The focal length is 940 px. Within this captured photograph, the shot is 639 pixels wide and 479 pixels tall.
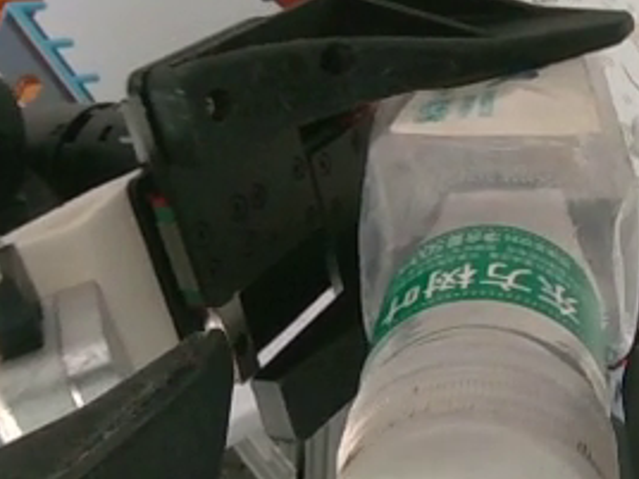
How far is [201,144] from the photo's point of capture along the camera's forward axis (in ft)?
0.703

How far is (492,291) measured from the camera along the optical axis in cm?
14.4

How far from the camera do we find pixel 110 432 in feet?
0.337

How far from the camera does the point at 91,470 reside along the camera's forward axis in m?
0.093

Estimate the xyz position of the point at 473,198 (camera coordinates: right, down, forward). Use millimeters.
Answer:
(29, -8, 173)

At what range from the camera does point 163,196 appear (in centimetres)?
22.6

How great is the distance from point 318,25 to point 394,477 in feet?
0.505

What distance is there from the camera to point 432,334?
138 mm

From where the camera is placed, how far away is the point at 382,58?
0.747ft

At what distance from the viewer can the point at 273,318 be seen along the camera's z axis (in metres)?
0.266

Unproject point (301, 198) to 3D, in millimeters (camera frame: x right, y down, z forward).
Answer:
(-4, -11, 258)

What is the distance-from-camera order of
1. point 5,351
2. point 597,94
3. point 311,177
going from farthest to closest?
1. point 311,177
2. point 597,94
3. point 5,351

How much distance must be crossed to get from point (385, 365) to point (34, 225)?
0.346ft

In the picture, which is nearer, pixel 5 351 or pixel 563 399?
pixel 563 399

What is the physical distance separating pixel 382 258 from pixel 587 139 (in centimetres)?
4.7

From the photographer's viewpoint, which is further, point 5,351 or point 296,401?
point 296,401

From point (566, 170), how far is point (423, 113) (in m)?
0.041

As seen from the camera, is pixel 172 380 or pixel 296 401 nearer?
pixel 172 380

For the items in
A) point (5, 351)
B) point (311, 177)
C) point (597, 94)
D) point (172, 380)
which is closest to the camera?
point (172, 380)

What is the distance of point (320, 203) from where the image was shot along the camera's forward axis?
0.872 ft

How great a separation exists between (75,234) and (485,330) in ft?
0.366

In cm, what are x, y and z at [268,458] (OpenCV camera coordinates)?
(-6.1, 27.2, 118.0)

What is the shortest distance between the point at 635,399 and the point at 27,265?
127 millimetres
